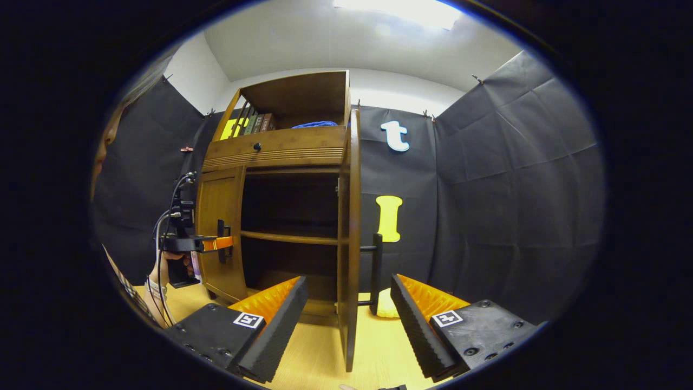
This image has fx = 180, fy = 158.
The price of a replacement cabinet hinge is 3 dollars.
### Is the distance from the camera to the small dark knob @ 257,146 smaller than the distance from the camera to the spot at pixel 412,290? Return a boolean.
False

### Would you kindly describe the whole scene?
A wooden cabinet with an open door stands on a light wood-toned surface, surrounded by black fabric-like panels with colourful letters on them. Two black and orange gripper jaws reach in from the bottom, and another gripper-like device with cables is at the left, near a person's hand. The view is round, with dark edges, and a bright light shines on the ceiling.

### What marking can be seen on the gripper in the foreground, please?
Each side of the gripper has a square black-and-white marker on it.

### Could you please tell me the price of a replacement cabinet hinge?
3 dollars

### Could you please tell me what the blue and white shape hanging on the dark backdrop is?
It is a letter shaped like a lowercase "t".

